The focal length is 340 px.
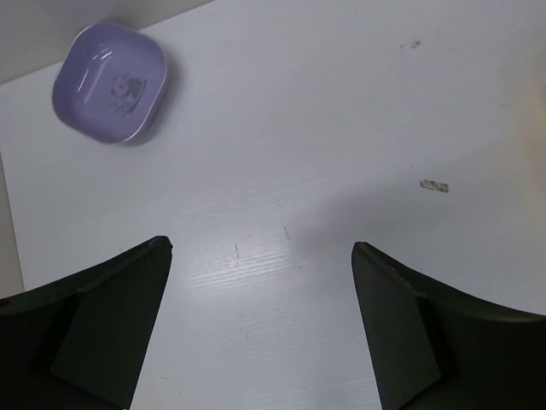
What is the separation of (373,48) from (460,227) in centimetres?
23.0

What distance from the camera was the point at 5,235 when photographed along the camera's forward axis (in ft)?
1.480

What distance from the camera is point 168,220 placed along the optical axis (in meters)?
0.422

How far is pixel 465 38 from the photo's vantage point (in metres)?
0.378

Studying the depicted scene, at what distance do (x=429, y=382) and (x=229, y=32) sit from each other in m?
0.449

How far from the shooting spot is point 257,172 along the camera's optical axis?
40.7 centimetres

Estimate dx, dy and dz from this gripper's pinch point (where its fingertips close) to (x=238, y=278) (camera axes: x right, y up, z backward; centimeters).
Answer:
(-3.5, -6.7, -25.2)

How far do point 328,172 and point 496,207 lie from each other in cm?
18.6

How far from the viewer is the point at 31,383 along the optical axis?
6.9 cm

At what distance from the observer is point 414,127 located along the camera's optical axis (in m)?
0.380

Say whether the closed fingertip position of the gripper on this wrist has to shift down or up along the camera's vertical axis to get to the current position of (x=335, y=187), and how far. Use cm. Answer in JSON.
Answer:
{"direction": "up", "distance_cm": 4.1}

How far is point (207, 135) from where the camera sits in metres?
0.421

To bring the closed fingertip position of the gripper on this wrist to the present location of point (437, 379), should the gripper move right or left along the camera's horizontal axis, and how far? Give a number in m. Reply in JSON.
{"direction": "right", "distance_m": 0.041}

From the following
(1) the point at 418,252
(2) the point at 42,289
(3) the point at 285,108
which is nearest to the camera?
(2) the point at 42,289

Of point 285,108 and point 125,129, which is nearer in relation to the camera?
point 285,108

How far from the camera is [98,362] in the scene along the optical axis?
0.091 meters

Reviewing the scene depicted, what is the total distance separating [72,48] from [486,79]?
1.647ft

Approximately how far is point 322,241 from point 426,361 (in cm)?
31.3

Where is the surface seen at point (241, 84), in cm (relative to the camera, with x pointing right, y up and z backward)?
(-4.0, 15.5, -41.9)

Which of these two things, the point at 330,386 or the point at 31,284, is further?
the point at 31,284

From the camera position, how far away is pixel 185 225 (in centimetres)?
41.8

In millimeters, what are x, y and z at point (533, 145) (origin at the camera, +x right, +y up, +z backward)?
(282, 68, -358)

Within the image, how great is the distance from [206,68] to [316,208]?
228 mm

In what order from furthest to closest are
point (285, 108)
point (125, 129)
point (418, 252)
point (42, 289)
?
point (125, 129) → point (285, 108) → point (418, 252) → point (42, 289)

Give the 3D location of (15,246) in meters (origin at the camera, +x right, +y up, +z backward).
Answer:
(-0.355, -0.053, -0.458)

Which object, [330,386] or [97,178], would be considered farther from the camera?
[97,178]

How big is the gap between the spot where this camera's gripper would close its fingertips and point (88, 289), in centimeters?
7.5
